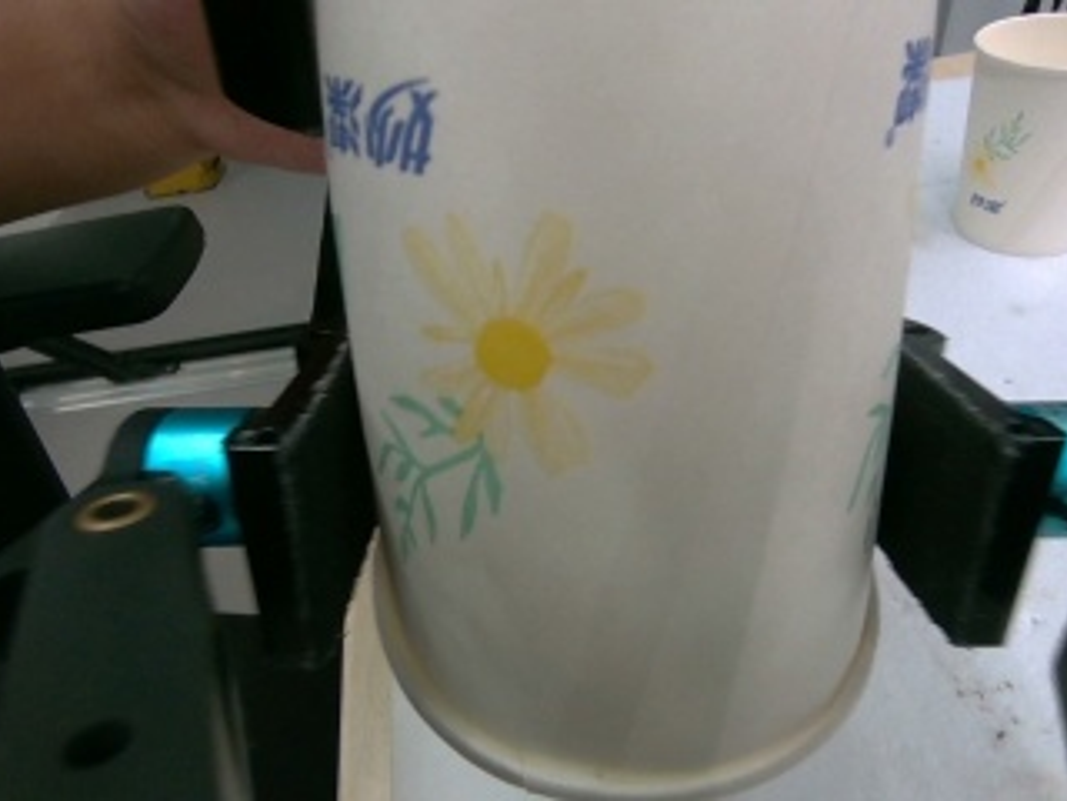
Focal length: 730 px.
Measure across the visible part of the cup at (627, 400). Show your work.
Actual size ≈ 6.0 cm
Endpoints: (361, 400), (891, 400)
Size in the image = 891 − 361 = 530 px
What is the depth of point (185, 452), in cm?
8.4
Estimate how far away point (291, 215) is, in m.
2.009
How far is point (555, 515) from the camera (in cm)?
7.4
